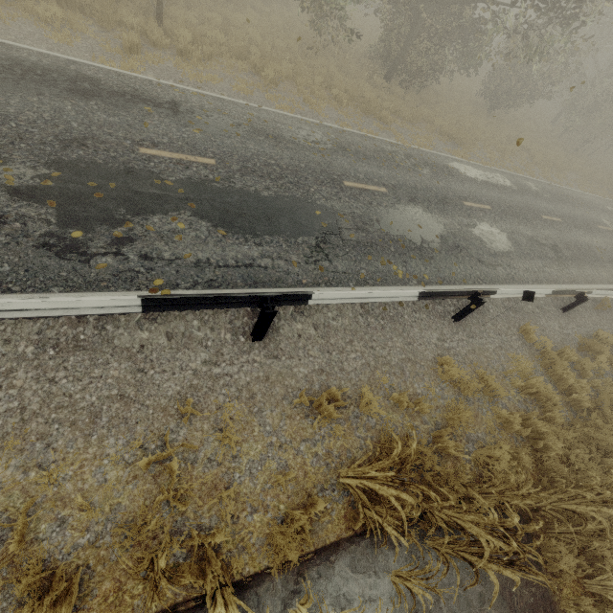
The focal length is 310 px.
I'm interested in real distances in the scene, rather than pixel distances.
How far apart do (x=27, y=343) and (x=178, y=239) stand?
8.59 feet

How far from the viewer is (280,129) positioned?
30.2ft

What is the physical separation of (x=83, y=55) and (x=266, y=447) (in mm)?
10871

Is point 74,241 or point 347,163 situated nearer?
point 74,241

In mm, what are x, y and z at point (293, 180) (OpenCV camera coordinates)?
(-331, -3220, 7836)

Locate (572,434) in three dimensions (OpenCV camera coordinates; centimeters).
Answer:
(525, 253, 605)

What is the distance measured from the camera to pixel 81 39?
8.53 meters

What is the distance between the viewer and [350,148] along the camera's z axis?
401 inches

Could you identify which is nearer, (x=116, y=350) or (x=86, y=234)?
(x=116, y=350)

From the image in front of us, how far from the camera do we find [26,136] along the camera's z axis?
5527mm

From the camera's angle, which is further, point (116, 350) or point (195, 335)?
point (195, 335)

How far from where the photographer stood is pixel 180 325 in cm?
485

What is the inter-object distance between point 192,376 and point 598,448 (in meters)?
8.89

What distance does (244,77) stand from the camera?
10992 millimetres

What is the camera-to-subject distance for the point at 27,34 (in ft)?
25.4

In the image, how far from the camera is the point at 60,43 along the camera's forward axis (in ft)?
26.2

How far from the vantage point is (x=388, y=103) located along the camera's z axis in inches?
553

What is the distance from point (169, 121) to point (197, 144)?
967 mm

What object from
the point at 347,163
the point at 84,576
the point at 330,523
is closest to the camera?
the point at 84,576

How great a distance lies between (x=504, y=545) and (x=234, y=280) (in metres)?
5.22

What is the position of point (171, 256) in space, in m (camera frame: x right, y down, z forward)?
(-2.33, -0.87, 5.30)

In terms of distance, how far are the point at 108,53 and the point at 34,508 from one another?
36.3ft

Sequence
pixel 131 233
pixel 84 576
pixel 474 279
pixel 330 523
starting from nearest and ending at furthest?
pixel 84 576, pixel 330 523, pixel 131 233, pixel 474 279
